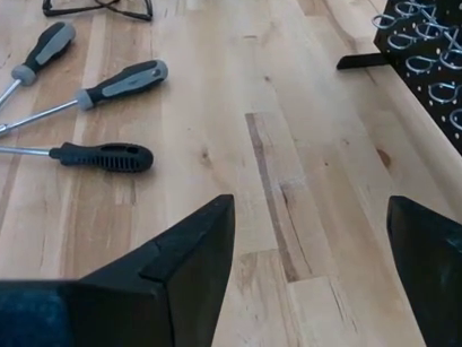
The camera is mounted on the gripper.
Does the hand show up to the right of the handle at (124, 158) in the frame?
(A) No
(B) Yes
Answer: B
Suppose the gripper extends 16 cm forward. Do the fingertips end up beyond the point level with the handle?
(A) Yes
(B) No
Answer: B
